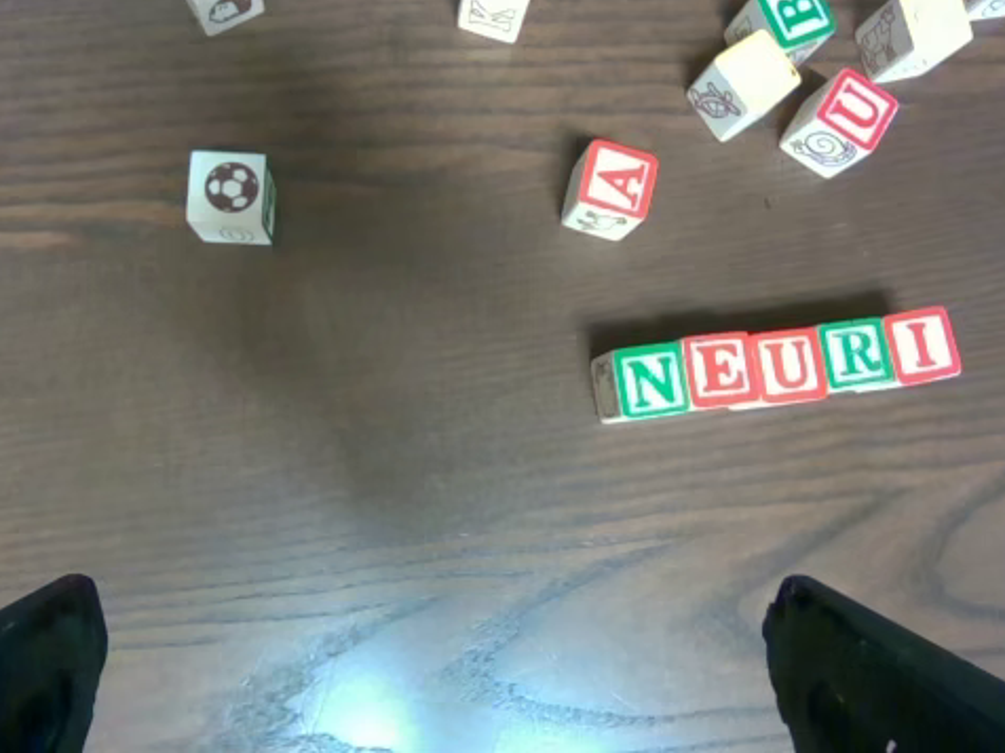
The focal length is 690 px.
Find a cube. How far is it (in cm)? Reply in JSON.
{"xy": [750, 76], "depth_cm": 29.8}
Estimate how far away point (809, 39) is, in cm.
30.3
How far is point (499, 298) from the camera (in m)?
0.314
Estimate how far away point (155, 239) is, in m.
0.305
